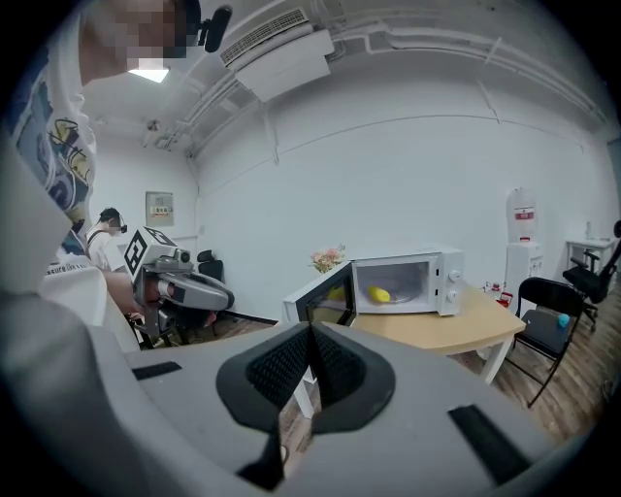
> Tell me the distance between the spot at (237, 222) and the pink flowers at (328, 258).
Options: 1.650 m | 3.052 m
1.650 m
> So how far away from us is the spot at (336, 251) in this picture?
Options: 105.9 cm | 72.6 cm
72.6 cm
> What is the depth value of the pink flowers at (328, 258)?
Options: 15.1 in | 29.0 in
29.0 in
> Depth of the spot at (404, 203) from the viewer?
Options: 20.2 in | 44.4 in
44.4 in
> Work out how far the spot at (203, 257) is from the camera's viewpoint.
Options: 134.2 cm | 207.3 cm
207.3 cm
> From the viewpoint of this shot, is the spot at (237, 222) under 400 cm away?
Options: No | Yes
Yes
